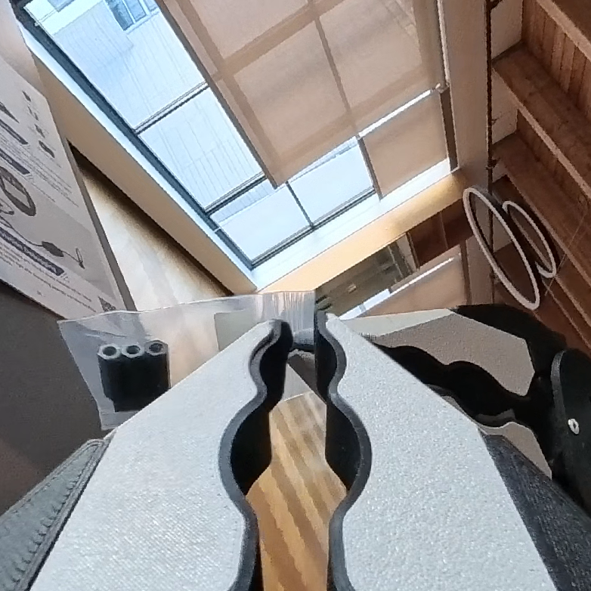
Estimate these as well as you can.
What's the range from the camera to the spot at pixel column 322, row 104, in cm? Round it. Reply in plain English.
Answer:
The depth of the spot at pixel column 322, row 104 is 510 centimetres.
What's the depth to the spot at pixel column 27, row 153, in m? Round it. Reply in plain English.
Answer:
From the viewpoint of this photo, the spot at pixel column 27, row 153 is 0.45 metres away.
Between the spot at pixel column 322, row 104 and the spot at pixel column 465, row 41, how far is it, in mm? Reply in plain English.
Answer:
The distance from the spot at pixel column 465, row 41 to the spot at pixel column 322, row 104 is 1217 millimetres.
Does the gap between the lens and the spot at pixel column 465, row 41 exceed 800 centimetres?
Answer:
no
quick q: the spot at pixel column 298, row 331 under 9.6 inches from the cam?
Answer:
yes
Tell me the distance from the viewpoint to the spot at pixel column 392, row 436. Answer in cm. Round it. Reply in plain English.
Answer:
The camera is separated from the spot at pixel column 392, row 436 by 9 centimetres.
